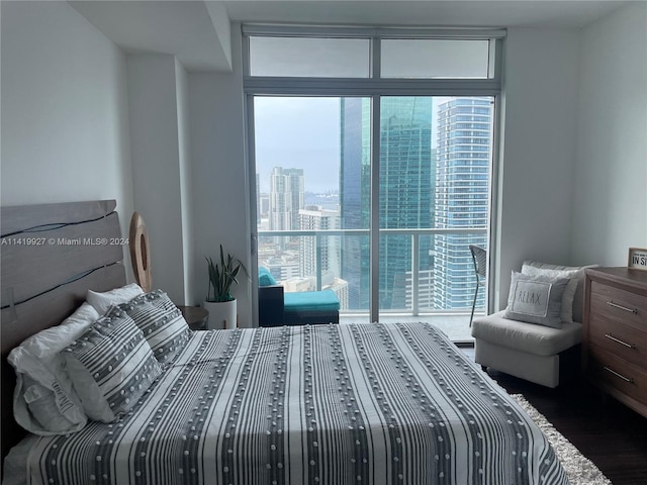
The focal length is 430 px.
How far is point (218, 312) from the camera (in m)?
3.412
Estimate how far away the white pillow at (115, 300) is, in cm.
221.3
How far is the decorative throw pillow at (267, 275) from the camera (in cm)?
387.5
